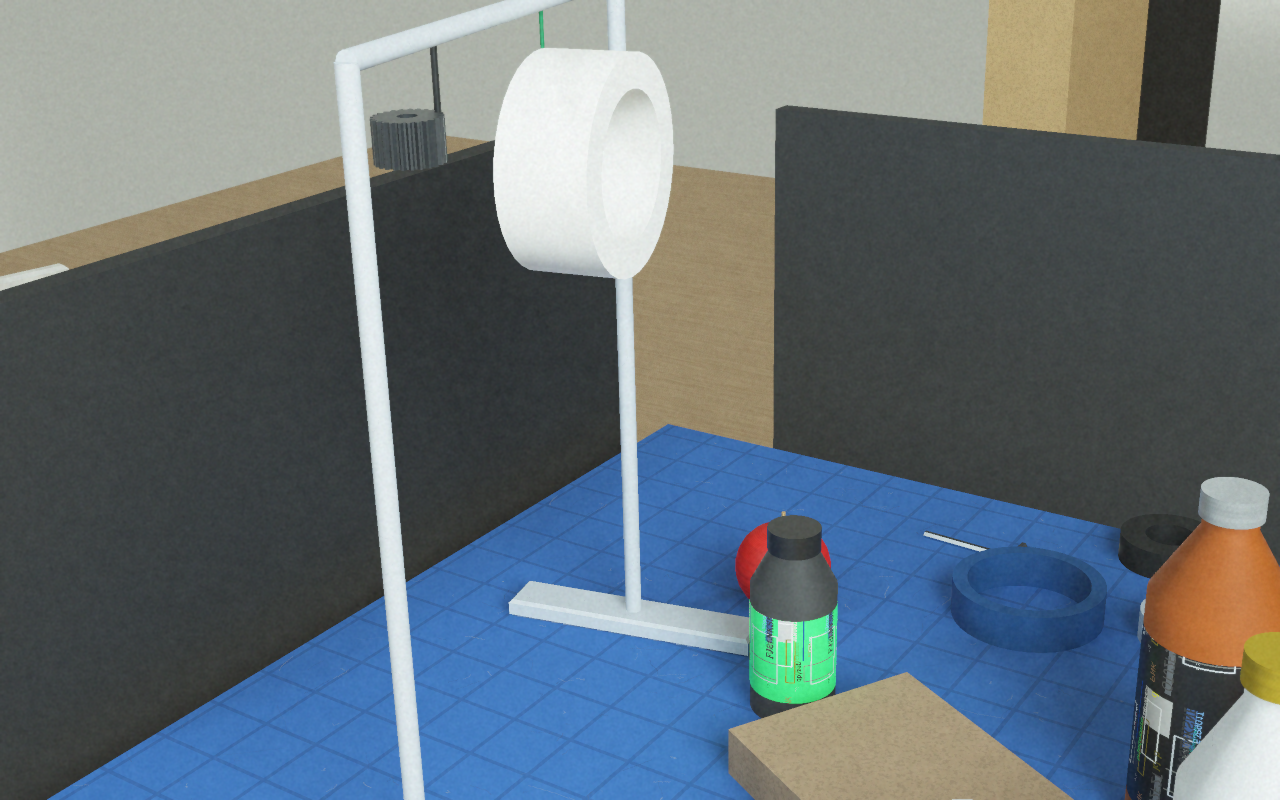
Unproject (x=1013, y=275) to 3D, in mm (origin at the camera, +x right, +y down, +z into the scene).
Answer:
(309, -103, 1308)

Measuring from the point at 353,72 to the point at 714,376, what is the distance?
348.3 cm

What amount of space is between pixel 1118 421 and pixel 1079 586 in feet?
1.071

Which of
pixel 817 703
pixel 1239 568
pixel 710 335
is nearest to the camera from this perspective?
pixel 1239 568

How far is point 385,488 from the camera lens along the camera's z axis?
677mm

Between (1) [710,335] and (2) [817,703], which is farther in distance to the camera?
(1) [710,335]

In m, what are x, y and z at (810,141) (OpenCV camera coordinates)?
(0.148, -0.224, 1.374)

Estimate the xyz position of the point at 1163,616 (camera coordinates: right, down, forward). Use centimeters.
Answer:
(24.7, 10.2, 74.6)

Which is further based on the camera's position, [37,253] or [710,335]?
[37,253]

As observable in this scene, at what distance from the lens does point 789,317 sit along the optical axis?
1.445 metres

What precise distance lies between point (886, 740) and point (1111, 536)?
0.349 m

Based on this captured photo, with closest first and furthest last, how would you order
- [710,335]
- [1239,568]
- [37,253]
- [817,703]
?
[1239,568] → [817,703] → [710,335] → [37,253]

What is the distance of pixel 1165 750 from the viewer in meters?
0.763

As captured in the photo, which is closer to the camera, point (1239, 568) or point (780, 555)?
point (1239, 568)

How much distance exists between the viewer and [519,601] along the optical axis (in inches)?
39.73

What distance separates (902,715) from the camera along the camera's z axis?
84.5cm

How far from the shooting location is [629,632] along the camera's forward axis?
3.230 ft

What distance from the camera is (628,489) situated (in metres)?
0.960

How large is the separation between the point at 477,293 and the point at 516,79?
395 mm

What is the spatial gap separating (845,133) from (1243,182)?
331 millimetres

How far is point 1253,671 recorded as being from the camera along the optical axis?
567 millimetres

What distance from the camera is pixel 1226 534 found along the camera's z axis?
0.732 metres

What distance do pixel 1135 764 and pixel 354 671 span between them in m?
0.452
